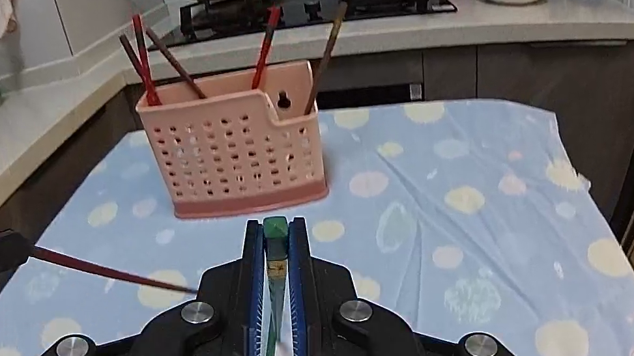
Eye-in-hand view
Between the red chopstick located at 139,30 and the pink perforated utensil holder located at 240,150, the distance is 18 cm.
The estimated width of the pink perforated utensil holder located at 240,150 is 18 cm.
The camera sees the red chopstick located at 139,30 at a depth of 42 cm.
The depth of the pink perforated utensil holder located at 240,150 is 42 cm.
